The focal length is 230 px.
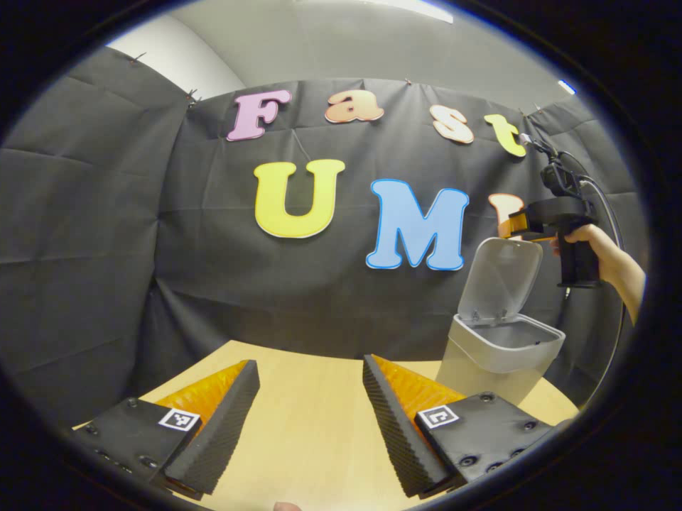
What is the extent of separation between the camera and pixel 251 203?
78.4 cm

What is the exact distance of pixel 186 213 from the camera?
80.4 cm

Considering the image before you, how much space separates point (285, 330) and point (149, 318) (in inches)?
27.28

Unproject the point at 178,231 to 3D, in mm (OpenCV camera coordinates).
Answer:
(-702, -127, 805)

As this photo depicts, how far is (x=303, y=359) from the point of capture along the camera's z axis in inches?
28.23

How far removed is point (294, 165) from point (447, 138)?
25.18 inches

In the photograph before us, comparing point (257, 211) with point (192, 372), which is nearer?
point (192, 372)

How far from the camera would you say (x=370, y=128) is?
0.765 meters

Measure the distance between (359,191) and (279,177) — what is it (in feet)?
0.982

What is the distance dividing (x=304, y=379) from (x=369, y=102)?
121.2 centimetres

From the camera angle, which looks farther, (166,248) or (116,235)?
(166,248)

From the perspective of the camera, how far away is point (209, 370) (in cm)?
52.9

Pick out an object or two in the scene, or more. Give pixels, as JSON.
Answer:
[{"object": "cable", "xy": [606, 205]}, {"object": "grey desktop bin", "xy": [503, 348]}, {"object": "light wooden table", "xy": [308, 440]}]

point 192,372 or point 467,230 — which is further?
point 467,230

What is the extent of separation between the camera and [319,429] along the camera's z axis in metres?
0.364

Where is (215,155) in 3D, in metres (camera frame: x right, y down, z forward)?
(-0.534, -0.515, 0.806)

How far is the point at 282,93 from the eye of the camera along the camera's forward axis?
796 mm

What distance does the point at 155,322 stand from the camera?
775mm
